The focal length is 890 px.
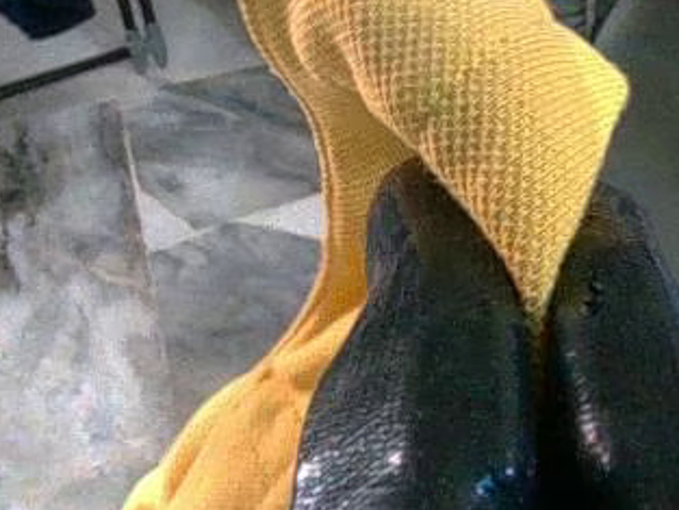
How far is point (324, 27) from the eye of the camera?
7.9cm

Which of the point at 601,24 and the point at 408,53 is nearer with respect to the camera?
the point at 408,53

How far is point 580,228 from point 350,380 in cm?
2.2

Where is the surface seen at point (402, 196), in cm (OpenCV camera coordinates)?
(0.6, -0.5, 7.6)

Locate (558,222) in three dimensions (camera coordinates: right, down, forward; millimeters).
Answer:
(17, -3, 68)

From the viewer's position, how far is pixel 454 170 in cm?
7.1

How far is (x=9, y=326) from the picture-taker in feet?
3.257

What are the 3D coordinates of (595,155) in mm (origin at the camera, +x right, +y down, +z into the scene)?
(22, -8, 73)

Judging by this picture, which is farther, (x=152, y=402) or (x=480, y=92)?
(x=152, y=402)

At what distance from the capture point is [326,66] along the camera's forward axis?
82 mm

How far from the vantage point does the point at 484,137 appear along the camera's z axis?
6.9cm

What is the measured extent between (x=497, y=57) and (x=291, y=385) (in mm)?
67

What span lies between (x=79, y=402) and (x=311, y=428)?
0.922m

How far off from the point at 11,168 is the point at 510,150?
1172 mm

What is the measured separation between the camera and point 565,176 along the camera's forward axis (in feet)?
0.227

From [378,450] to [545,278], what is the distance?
19 millimetres

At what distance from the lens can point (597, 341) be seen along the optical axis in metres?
0.061

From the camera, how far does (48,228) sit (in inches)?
43.00

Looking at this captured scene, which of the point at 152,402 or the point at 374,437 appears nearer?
the point at 374,437

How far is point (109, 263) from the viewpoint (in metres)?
1.064
